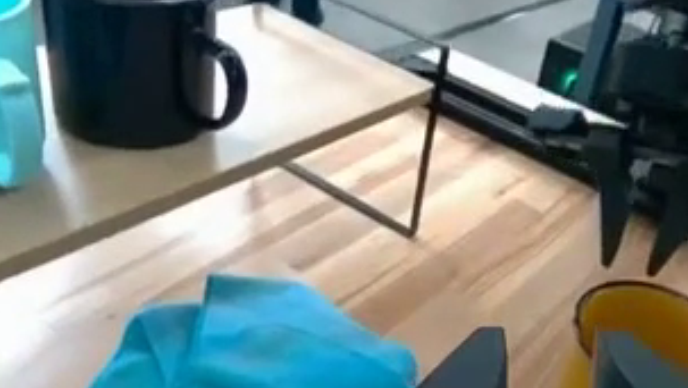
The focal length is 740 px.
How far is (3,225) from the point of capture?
0.38 meters

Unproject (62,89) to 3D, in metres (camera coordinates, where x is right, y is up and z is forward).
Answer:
(-0.148, 0.055, 0.439)

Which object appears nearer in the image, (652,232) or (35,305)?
(35,305)

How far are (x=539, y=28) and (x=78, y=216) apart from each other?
11.790 ft

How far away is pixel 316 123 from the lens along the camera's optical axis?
1.657 feet

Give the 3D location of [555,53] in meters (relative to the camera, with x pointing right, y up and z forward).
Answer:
(0.647, 0.434, 2.206)

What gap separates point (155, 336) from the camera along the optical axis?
0.51 meters

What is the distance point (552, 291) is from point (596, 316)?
0.16m

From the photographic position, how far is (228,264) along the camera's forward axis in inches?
23.80

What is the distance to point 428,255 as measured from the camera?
2.105 feet

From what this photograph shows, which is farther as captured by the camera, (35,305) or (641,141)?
(35,305)

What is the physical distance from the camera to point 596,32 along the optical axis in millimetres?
1836

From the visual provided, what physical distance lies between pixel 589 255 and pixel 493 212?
0.10 metres

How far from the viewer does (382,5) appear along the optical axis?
3649mm

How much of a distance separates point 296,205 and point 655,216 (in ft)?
1.21

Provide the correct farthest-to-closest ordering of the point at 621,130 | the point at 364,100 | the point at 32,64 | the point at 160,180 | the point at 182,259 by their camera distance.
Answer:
the point at 182,259, the point at 364,100, the point at 621,130, the point at 160,180, the point at 32,64

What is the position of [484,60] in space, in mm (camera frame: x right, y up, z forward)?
(627, 593, 3243)

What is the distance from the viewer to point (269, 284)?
548 mm

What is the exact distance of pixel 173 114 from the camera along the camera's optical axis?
0.45m

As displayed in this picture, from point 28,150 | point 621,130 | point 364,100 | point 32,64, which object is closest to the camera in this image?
point 28,150

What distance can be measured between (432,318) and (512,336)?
0.06m

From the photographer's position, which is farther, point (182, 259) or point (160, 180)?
point (182, 259)

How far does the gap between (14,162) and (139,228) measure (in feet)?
0.93
